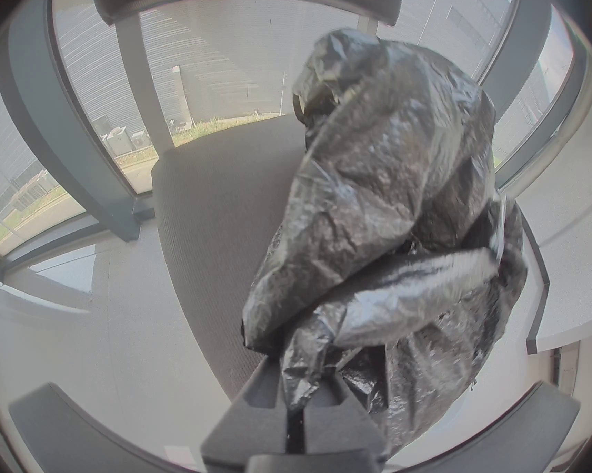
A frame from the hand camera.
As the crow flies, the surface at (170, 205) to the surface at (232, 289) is 10.3 centimeters.
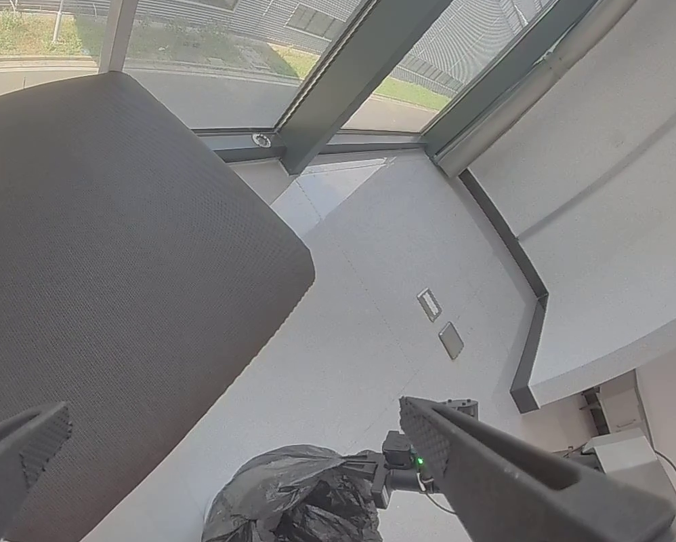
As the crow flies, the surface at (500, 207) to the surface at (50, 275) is 273.1 centimeters.
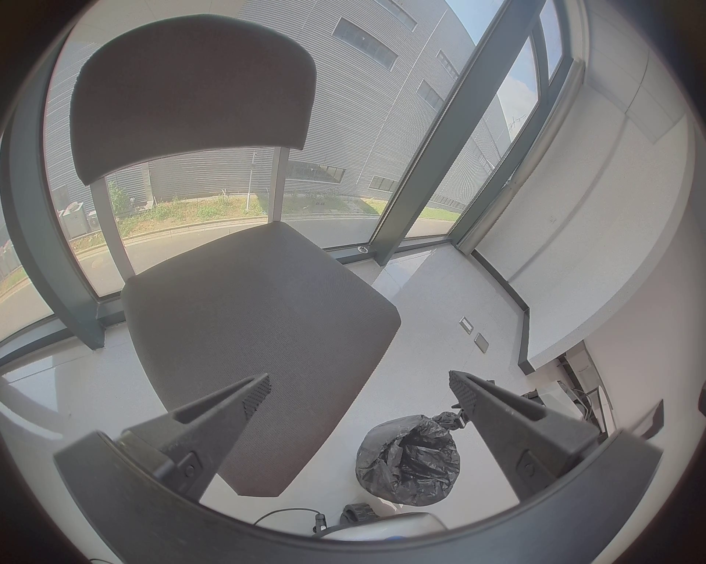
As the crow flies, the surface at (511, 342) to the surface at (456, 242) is 131.0 centimeters.
